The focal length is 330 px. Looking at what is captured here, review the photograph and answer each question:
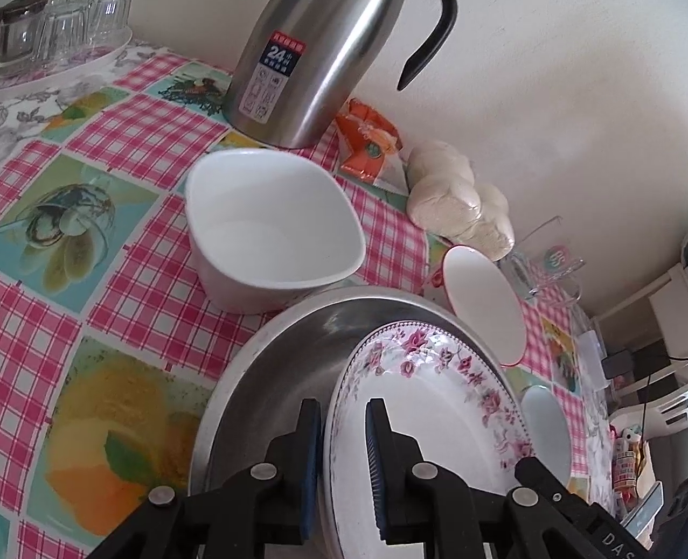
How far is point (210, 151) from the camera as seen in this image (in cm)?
27.6

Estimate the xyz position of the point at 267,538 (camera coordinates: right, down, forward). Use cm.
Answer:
(-1.8, 5.8, 5.7)

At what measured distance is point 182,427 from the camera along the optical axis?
156 mm

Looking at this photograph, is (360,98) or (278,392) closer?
(278,392)

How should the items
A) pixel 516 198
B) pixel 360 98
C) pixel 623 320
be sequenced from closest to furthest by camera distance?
pixel 360 98 → pixel 516 198 → pixel 623 320

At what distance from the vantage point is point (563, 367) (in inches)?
16.29

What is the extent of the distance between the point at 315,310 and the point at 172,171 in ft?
0.607

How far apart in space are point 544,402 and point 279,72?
40.3 centimetres

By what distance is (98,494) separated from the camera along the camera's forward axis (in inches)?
4.29

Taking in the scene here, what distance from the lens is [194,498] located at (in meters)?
0.063

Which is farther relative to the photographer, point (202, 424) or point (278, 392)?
point (278, 392)

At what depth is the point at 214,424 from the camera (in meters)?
0.114

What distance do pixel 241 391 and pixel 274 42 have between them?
29.1cm

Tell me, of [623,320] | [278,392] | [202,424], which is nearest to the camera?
[202,424]

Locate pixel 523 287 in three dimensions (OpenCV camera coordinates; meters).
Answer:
(0.260, 0.005, 0.432)

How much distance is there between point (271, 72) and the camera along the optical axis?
0.867 feet

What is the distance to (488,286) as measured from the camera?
0.996 ft

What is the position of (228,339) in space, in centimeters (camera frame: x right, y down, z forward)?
(-7.4, 3.7, 19.9)

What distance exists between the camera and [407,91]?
0.419 m

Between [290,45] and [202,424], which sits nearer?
[202,424]

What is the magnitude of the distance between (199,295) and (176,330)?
0.030 m

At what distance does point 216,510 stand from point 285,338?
0.096 m

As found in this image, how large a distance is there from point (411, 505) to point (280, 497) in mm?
32
